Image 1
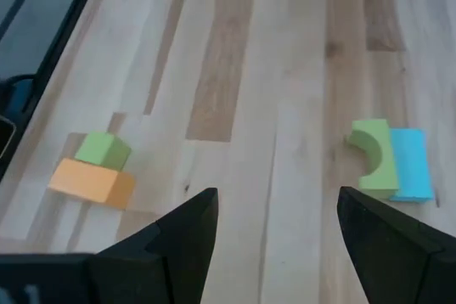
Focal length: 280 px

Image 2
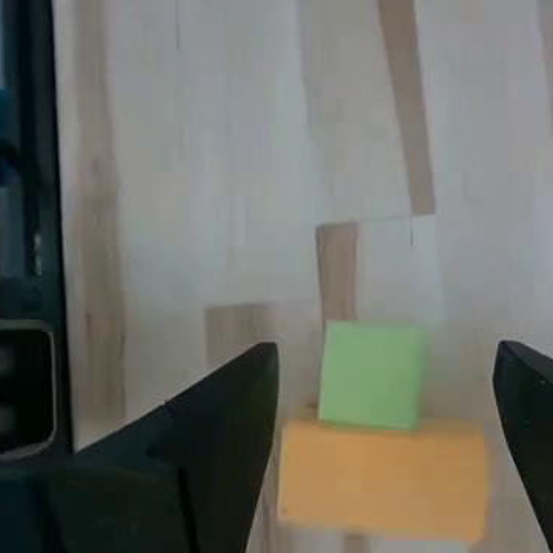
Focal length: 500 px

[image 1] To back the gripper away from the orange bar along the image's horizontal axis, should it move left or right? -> Right.
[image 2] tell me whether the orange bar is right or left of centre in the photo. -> Right.
